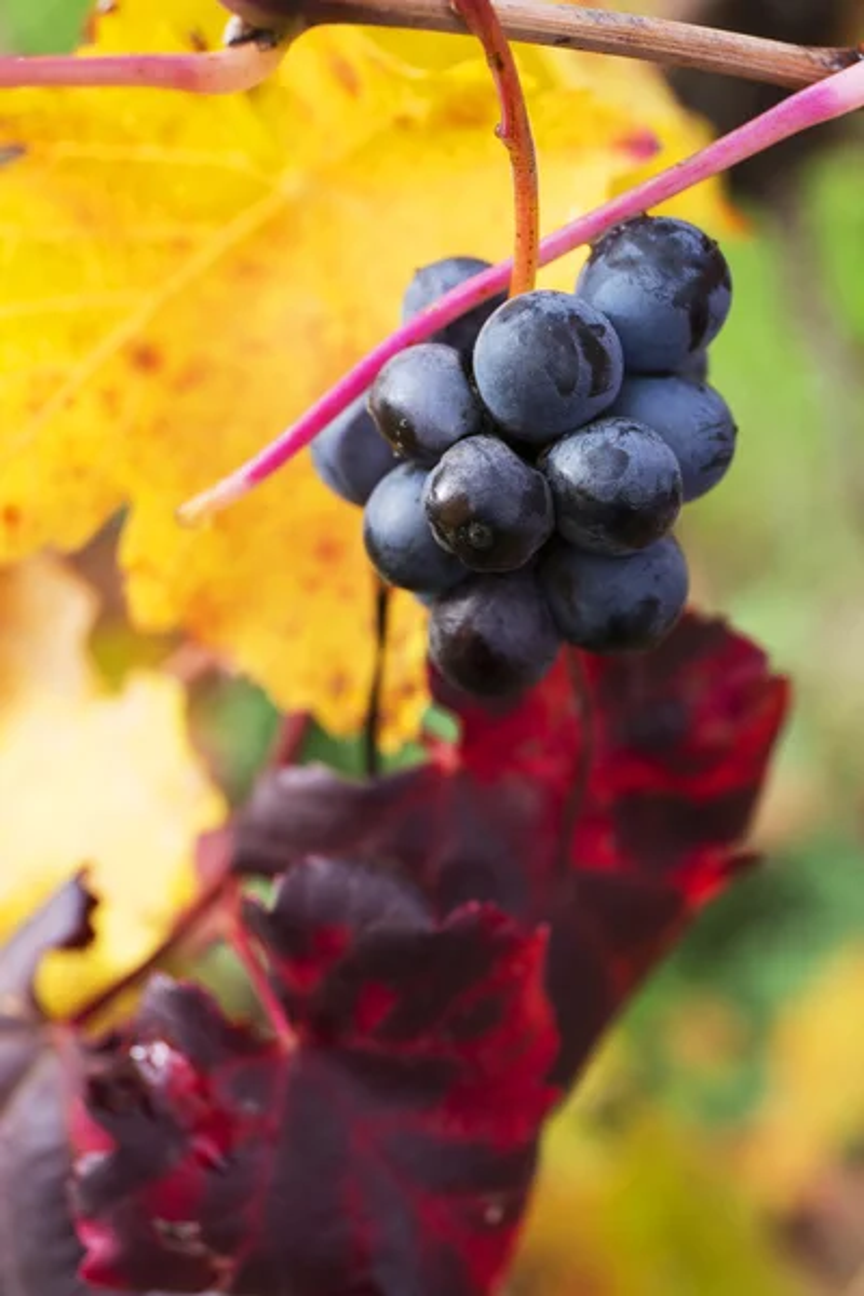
Question: Is the dark purple grape at (657, 290) more in the foreground than pixel (646, 884)? Yes or no?
Answer: Yes

Question: Is the red leaf at (564, 811) at a shallower depth than the grape cluster? Yes or no?
Answer: No

Question: If I drew a straight line from the red leaf at (564, 811) to the blue grape at (547, 366), how long would it be (centimetres)?
Answer: 9

Question: How far does the blue grape at (547, 366) lie from the point of view of this shot (centimetres)?
Answer: 19

Question: State how much farther from the camera pixel (91, 338) is than pixel (471, 417). Measure in centimetres.
Answer: 6

Question: Depth estimate for pixel (52, 322), please. Measure in centimetres.
Answer: 25

Question: Pixel (91, 338) from the dark purple grape at (657, 290), distance (centimetres)?
Answer: 8

